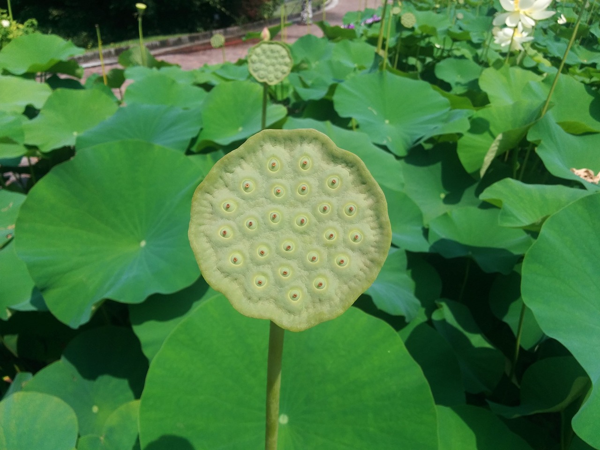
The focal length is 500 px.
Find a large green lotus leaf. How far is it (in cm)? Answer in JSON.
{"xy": [109, 227], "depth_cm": 105.4}
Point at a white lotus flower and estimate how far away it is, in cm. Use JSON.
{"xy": [512, 36], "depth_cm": 174.9}
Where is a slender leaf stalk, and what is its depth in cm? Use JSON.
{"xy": [101, 55], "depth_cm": 202.5}
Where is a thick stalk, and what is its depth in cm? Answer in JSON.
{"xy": [563, 60], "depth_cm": 116.0}
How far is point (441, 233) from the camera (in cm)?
112.5
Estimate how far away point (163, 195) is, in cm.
107.4
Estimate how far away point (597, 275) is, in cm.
77.5
